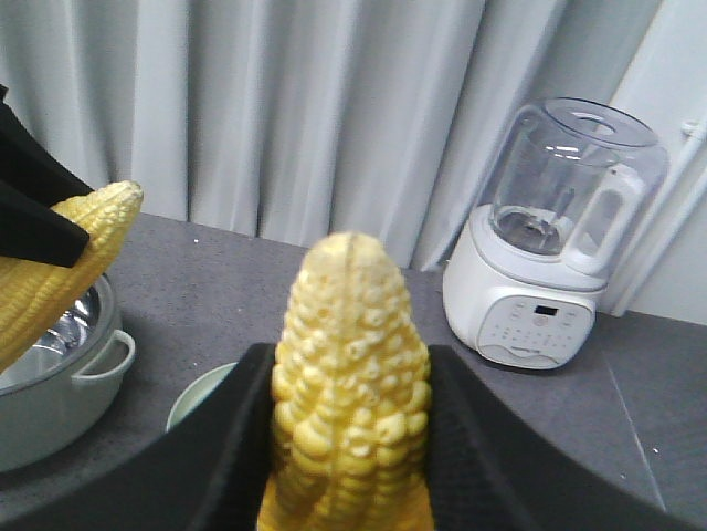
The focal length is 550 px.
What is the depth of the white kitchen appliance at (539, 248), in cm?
74.3
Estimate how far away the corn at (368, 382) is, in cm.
10.4
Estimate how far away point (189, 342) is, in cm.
75.1
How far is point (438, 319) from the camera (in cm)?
87.4
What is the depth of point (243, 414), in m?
0.087
